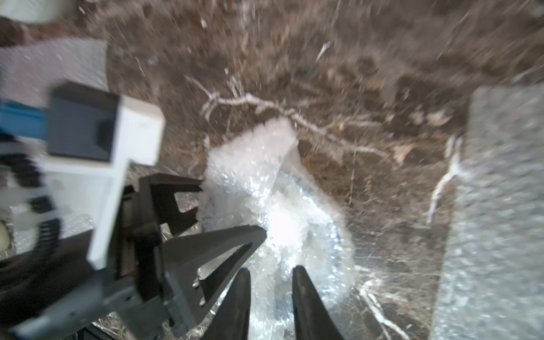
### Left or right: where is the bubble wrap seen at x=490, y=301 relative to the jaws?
right

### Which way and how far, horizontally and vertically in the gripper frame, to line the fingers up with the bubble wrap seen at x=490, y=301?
right by 17.7 cm and down by 7.1 cm

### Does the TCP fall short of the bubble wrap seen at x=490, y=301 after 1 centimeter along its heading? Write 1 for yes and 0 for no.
1

